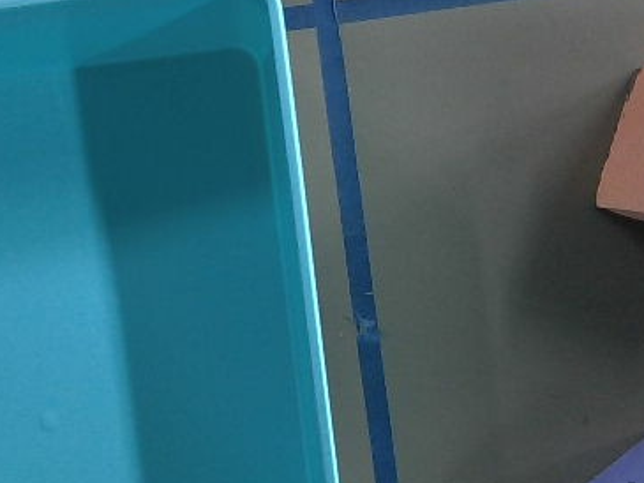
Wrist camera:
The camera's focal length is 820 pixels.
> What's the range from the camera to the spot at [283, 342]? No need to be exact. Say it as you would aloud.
thirty-six centimetres
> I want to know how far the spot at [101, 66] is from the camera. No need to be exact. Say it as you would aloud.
thirty-four centimetres
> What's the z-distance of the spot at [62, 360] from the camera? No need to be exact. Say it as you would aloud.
thirty-five centimetres
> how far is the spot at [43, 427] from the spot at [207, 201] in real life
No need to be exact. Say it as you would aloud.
twelve centimetres
